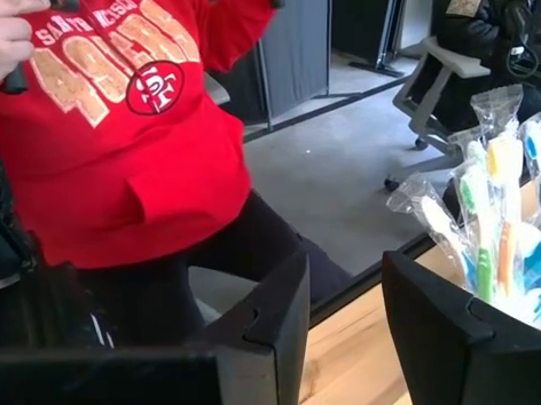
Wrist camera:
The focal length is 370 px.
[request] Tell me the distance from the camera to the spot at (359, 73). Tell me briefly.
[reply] 2.64 m or so.
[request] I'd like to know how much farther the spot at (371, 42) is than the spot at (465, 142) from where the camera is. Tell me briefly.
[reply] 2.37 m, approximately.
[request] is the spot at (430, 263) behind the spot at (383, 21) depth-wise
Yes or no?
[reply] No.
